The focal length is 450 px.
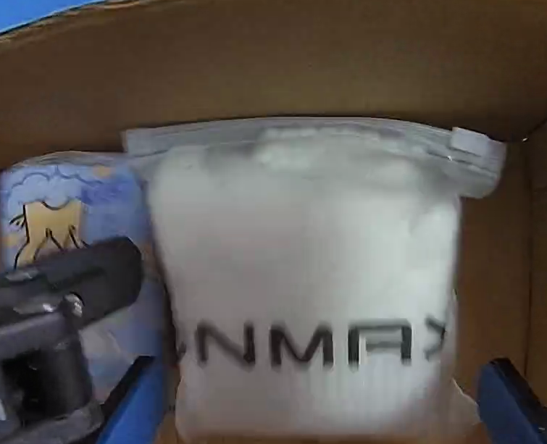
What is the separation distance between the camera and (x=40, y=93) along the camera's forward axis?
101mm

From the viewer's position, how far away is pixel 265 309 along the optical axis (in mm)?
114

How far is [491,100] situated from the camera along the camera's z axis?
107mm

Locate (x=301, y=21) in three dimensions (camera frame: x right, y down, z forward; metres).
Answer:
(0.004, -0.037, 0.075)

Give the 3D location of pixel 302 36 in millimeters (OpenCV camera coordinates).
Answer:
(5, -36, 81)

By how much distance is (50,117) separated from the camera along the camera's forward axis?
0.390 ft

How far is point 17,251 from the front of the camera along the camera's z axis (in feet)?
0.485

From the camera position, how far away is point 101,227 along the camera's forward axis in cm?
14.2

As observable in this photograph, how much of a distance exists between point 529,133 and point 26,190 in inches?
7.17

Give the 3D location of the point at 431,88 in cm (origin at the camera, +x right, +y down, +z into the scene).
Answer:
(3.9, -3.4, 10.3)

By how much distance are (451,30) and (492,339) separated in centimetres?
12.0

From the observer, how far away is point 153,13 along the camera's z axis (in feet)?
0.233

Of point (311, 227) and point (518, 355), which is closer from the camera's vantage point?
point (311, 227)

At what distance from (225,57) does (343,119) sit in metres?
0.043

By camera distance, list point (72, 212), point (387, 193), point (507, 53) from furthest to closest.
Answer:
point (72, 212)
point (387, 193)
point (507, 53)

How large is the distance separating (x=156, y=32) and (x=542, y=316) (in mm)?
150

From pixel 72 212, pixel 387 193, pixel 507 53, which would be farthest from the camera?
pixel 72 212

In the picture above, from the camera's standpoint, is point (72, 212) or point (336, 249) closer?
point (336, 249)

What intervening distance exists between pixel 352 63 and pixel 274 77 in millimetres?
19

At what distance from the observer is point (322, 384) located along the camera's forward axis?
0.112 meters

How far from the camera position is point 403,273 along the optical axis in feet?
0.356

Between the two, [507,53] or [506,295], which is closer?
[507,53]

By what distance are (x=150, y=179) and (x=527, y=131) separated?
12.4 centimetres
